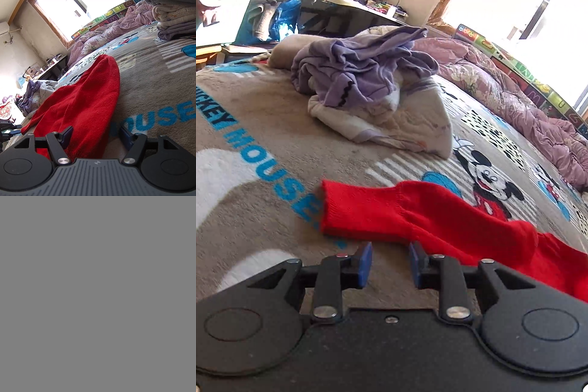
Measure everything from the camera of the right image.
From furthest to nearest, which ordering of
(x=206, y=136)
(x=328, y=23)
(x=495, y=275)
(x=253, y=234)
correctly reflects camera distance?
(x=328, y=23) → (x=206, y=136) → (x=253, y=234) → (x=495, y=275)

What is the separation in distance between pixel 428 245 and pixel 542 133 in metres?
1.427

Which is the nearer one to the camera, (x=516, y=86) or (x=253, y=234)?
(x=253, y=234)

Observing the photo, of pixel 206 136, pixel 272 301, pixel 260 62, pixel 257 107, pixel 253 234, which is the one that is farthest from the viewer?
pixel 260 62

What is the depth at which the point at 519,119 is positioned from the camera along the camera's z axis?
3.781 feet

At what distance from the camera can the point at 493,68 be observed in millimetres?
1243

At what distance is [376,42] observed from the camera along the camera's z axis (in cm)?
32.2

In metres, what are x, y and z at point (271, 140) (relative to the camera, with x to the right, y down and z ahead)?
(-0.142, -0.066, 0.233)

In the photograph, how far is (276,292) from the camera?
0.066m

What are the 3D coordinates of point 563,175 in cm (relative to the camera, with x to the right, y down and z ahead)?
(105.4, -12.3, 108.3)

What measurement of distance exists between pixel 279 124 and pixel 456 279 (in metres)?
0.276

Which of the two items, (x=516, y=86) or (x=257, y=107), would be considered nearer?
(x=257, y=107)

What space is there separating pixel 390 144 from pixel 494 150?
41.1cm

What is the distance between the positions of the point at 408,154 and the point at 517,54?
5.422 ft

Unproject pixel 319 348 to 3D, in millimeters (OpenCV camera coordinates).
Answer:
(-19, 39, 45)

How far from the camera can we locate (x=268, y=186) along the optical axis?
191mm

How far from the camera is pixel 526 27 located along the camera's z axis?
1.128m

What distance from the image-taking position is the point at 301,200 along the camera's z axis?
20.1 centimetres

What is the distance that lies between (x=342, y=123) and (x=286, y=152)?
94mm

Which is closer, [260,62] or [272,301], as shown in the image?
[272,301]

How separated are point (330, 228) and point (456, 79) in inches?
51.31

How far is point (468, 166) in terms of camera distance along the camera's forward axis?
425 millimetres

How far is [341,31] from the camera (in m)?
1.637
